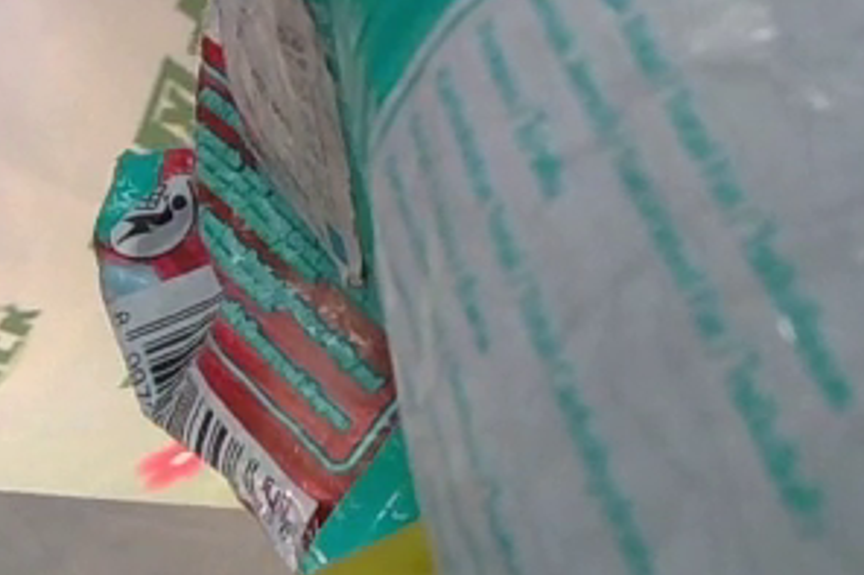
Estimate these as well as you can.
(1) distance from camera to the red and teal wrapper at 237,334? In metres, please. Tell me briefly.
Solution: Approximately 0.110m.
